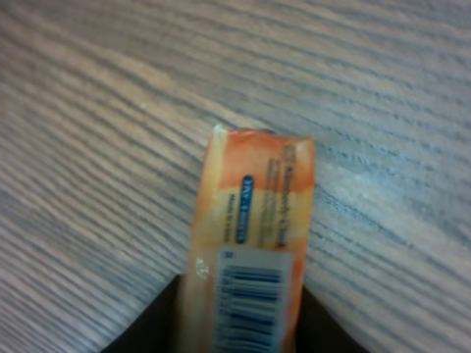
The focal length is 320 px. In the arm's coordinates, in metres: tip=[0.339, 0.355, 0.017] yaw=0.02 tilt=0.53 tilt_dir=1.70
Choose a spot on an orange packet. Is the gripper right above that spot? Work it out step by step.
Orange packet: pixel (241, 280)
Where the gripper would land: (240, 291)
Error right in the picture ≈ 0.002 m
Error up in the picture ≈ 0.008 m
Picture right, in the arm's axes = (cos(yaw), sin(yaw)) = (cos(0.02), sin(0.02)) = (1.000, 0.020)
Picture up, in the arm's axes = (-sin(yaw), cos(yaw)) = (-0.020, 1.000)
Move = error right · picture right + error up · picture up = 0.002 · (1.000, 0.020) + 0.008 · (-0.020, 1.000) = (0.002, 0.008) m
Target = tip + move = (0.339, 0.355) + (0.002, 0.008) = (0.341, 0.363) m
Length of the move = √(0.002² + 0.008²) = 0.008 m
Lined up (within 0.02 m)? 0.008 < 0.02, so yes
